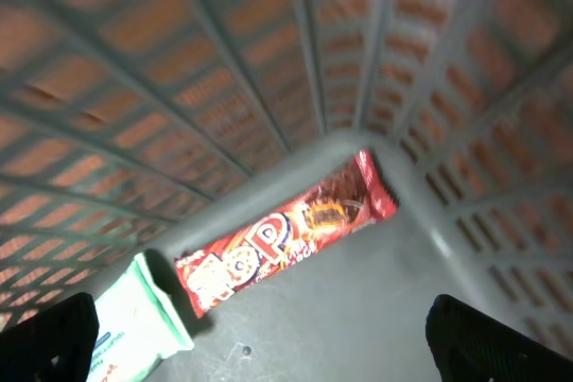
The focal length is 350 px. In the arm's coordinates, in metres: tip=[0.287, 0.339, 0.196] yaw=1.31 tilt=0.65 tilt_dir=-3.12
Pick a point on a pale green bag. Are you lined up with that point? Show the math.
Pale green bag: pixel (142, 337)
Where the gripper would land if lowered vertically: (305, 272)
Offset right in the picture ~ -0.122 m
Offset up in the picture ~ -0.050 m
Picture right, in the arm's axes = (cos(yaw), sin(yaw)) = (cos(1.31), sin(1.31)) = (0.258, 0.966)
Picture up, in the arm's axes = (-sin(yaw), cos(yaw)) = (-0.966, 0.258)
Move = offset right * picture right + offset up * picture up = -0.122 * (0.258, 0.966) + (-0.050) * (-0.966, 0.258) = (0.017, -0.131) m
Target = tip + move = (0.287, 0.339) + (0.017, -0.131) = (0.304, 0.208) m
Distance to move = sqrt(0.017**2 + (-0.131)**2) = 0.132 m
Lined up (within 0.02 m)? 0.132 >= 0.02, so no
